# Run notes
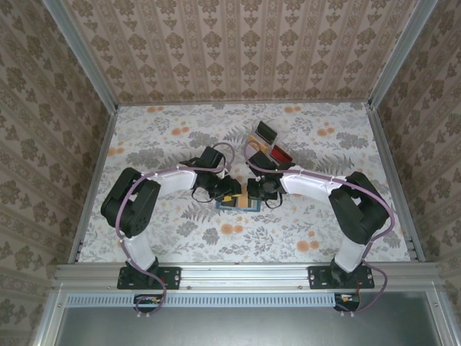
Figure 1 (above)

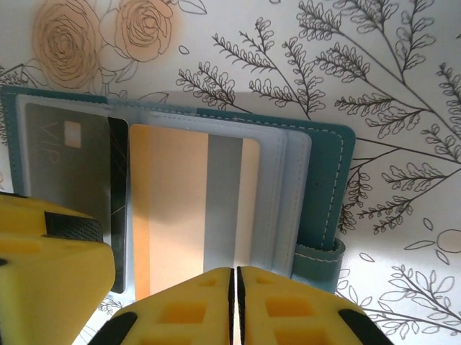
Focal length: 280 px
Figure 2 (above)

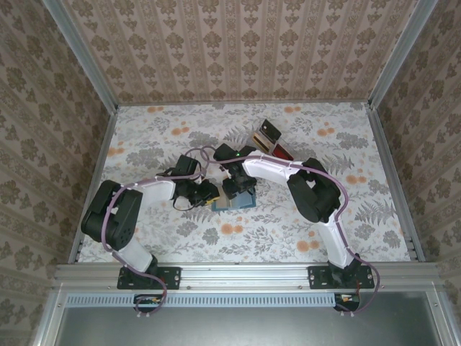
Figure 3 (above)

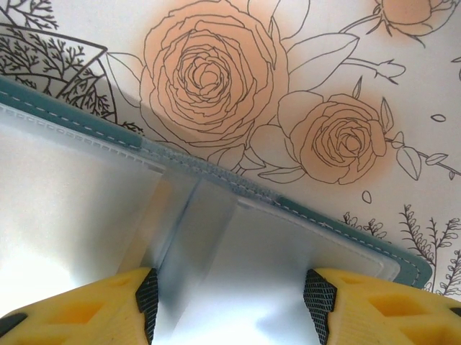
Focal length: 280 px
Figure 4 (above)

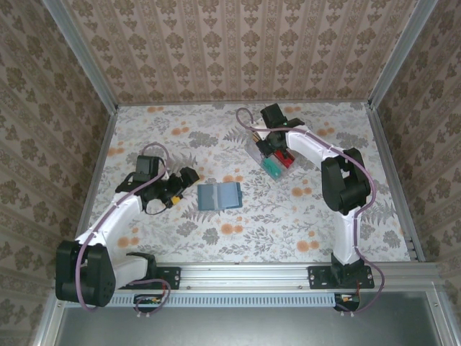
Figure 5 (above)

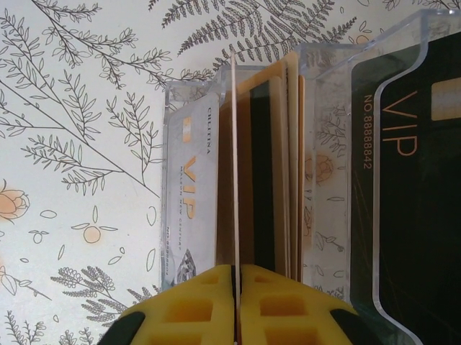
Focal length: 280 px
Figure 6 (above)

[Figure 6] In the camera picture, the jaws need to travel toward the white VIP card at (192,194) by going up.
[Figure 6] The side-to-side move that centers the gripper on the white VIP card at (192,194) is 2 cm left.
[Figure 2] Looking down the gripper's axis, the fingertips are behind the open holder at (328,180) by 2 cm.
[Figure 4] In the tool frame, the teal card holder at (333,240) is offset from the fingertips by 3 cm right, 2 cm up and 0 cm back.
